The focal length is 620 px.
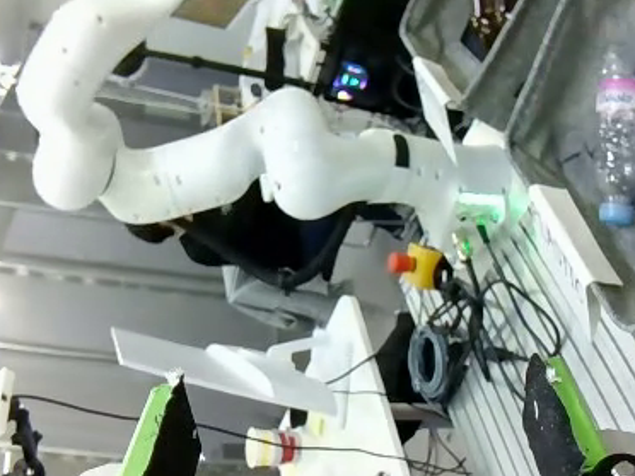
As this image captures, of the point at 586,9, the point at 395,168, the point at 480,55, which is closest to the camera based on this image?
the point at 586,9

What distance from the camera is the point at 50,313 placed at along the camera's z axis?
126.50 inches

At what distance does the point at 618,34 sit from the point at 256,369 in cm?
75.0

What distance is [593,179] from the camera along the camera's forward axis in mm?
599

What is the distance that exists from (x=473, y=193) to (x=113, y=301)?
9.598 feet

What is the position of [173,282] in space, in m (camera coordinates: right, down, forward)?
(-0.887, 0.272, 3.761)

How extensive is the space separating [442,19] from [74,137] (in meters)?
0.56

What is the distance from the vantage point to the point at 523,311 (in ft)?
2.96

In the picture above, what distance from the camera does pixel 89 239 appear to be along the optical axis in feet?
12.40

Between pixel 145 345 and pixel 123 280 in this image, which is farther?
pixel 123 280

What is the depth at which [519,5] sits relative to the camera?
0.60m

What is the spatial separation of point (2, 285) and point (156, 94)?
10.554ft

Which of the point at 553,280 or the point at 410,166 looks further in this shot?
the point at 410,166

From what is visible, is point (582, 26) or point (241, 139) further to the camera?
point (241, 139)

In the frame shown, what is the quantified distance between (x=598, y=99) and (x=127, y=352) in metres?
0.76

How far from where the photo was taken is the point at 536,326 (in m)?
0.87

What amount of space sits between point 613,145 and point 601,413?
1.205 ft

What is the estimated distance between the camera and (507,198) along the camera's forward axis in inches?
37.72

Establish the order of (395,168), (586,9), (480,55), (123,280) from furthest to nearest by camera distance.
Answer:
(123,280) > (395,168) > (480,55) > (586,9)

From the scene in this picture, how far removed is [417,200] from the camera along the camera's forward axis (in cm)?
98.5

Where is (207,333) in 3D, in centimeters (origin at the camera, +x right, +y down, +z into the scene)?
(-63.9, 55.3, 355.0)

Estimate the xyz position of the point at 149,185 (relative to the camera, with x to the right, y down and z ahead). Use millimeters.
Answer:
(-240, -75, 867)

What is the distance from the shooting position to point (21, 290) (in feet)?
10.63
